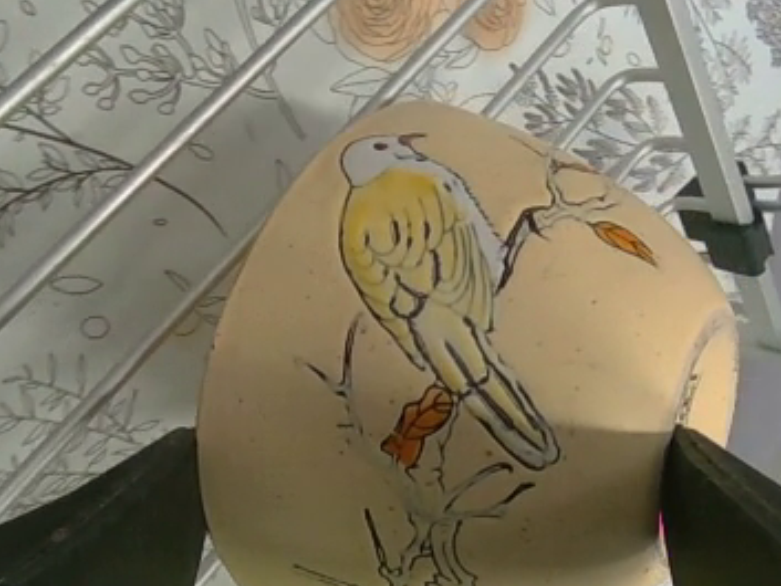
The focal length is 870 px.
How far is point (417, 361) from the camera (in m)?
0.13
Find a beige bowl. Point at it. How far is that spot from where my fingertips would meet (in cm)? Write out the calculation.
Where the fingertips would meet: at (435, 449), depth ≈ 14.9 cm
Beige bowl: at (470, 339), depth ≈ 13.0 cm
Forward = object depth - fingertip depth = 13.0 - 14.9 = -1.9 cm
Right of the fingertips ≈ 0.5 cm
Down from the fingertips ≈ -1.9 cm
Distance = sqrt(forward^2 + right^2 + down^2) = sqrt((-1.9)^2 + 0.5^2 + (-1.9)^2) = 2.7 cm
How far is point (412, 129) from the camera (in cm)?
15.1
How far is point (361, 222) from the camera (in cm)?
13.8
